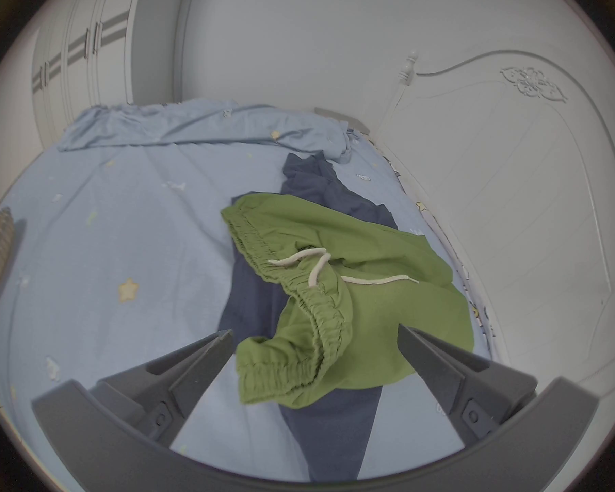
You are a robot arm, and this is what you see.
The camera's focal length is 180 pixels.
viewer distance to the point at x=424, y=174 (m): 0.559
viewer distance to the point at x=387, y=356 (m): 0.175
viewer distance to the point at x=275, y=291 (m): 0.234
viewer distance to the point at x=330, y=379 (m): 0.148
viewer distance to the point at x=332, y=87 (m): 1.079
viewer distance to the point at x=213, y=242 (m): 0.268
